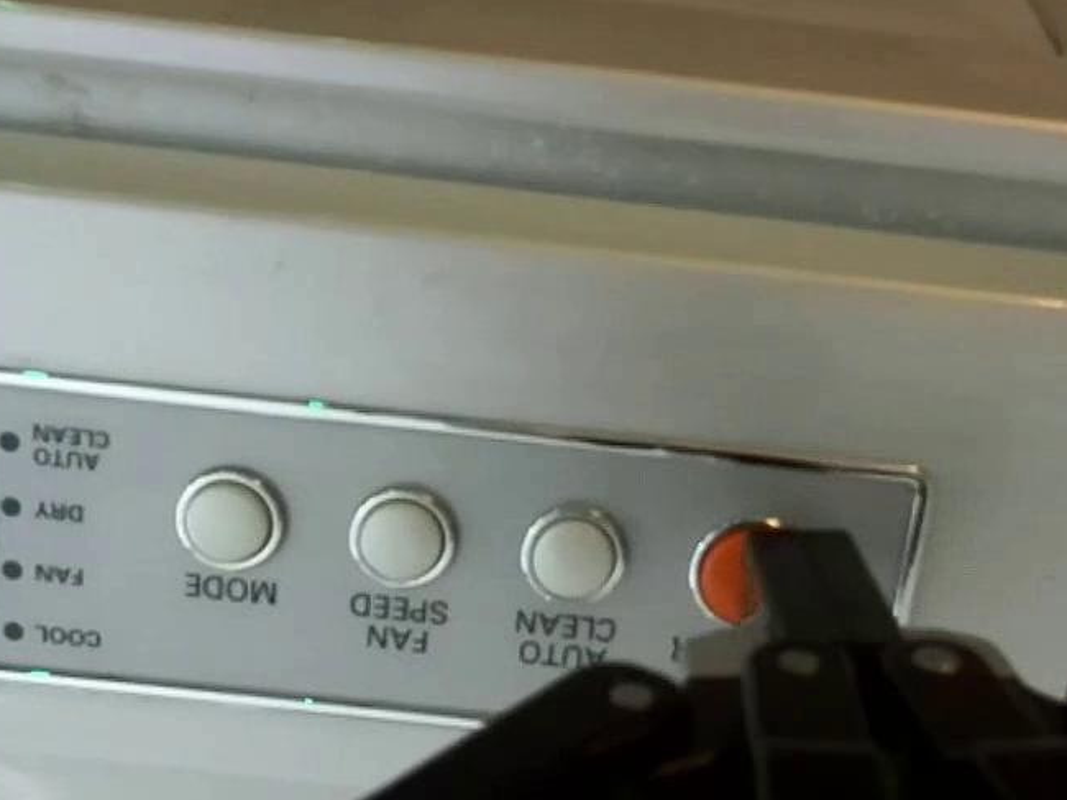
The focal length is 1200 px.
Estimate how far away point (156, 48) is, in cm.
16.9
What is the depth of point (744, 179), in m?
0.177
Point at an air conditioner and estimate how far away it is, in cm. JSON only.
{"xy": [453, 331], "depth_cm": 17.2}
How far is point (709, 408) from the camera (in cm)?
17.5
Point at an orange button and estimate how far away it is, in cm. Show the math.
Location: (723, 570)
Endpoints: (719, 620), (738, 526)
Size in pixels = √((738 - 719)² + (620 - 526)²) = 96 px
Physical size ≈ 1.5 cm
Distance = focal length · physical size / size in pixels = 1200 · 1.5 / 96 = 18.8 cm
